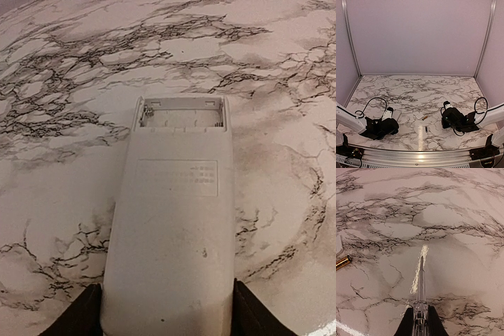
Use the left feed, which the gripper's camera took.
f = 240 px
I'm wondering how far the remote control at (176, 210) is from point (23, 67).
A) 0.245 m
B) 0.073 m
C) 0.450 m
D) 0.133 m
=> A
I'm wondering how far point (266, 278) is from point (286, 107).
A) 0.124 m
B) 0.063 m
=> A
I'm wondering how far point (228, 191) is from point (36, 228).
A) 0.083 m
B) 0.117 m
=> B
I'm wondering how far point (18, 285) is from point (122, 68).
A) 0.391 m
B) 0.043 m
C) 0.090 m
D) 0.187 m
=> D
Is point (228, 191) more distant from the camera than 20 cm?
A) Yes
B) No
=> B
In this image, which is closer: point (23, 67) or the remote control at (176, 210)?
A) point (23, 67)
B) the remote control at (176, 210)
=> B
